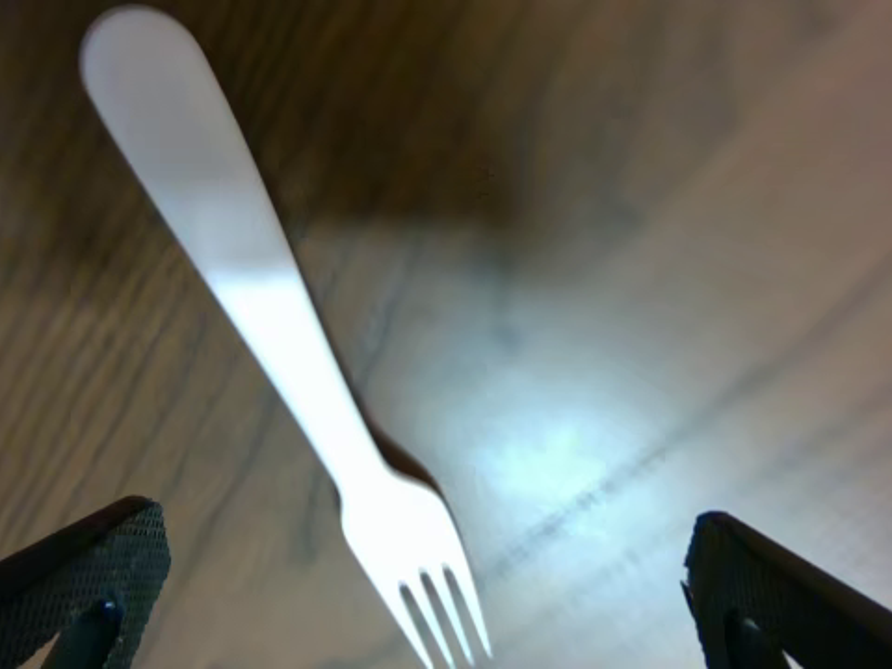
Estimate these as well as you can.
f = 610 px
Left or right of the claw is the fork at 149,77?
left
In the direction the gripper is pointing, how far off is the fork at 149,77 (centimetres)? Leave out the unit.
4.9
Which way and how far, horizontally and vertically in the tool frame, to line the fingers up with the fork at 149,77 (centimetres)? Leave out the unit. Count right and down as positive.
-5.1, -6.8
